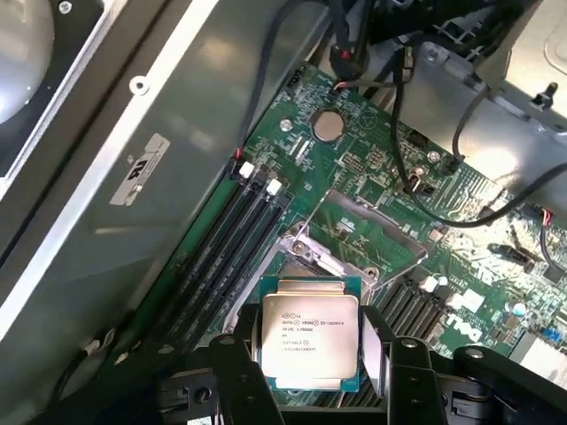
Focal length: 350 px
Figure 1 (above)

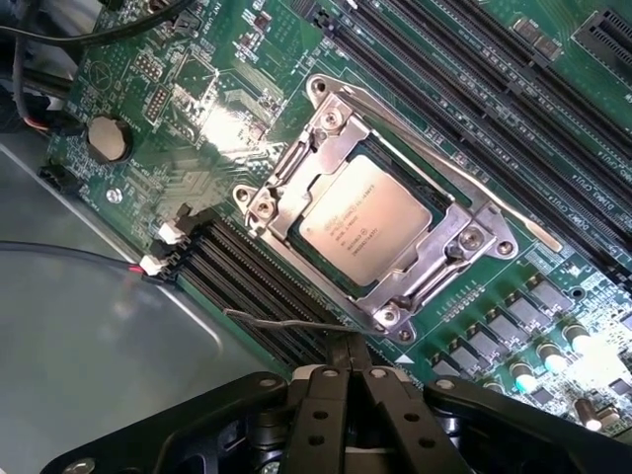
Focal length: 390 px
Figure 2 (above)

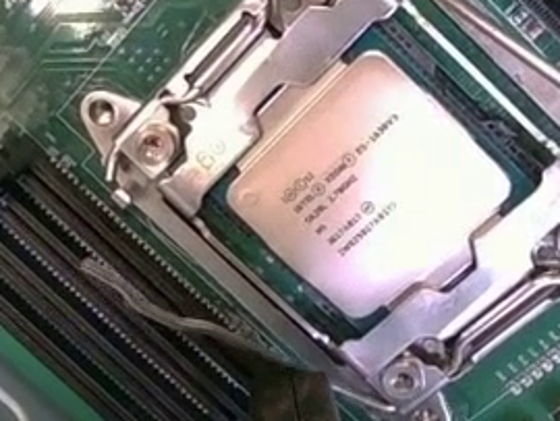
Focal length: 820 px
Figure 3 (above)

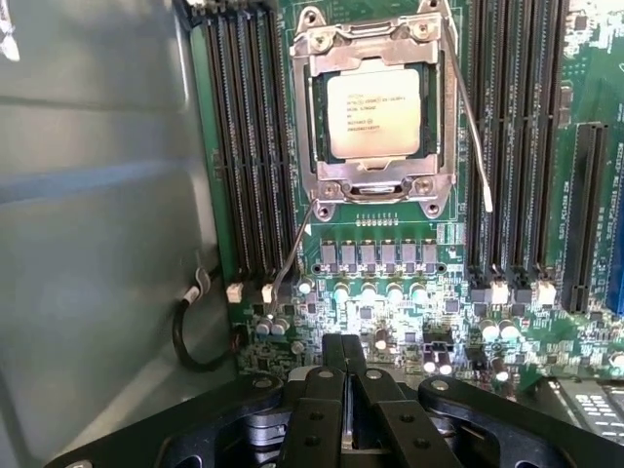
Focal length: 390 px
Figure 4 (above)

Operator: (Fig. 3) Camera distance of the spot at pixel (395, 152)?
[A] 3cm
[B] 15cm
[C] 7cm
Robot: B
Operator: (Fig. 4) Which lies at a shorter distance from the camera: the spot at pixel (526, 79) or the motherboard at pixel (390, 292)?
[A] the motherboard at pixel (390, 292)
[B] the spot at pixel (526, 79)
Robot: B
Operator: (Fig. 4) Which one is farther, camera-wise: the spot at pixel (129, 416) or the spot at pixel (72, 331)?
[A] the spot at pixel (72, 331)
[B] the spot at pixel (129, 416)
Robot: B
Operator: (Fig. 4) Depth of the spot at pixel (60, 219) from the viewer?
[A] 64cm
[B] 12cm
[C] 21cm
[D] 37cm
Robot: B
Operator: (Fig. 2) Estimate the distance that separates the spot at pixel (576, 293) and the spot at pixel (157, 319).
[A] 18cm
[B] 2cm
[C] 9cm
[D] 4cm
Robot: A
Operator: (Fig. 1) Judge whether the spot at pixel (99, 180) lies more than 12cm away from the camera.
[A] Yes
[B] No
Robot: B
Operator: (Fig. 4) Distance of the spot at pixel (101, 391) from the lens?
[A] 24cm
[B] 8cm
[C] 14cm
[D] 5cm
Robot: C
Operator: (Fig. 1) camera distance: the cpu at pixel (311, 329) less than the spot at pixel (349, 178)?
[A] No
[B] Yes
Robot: B
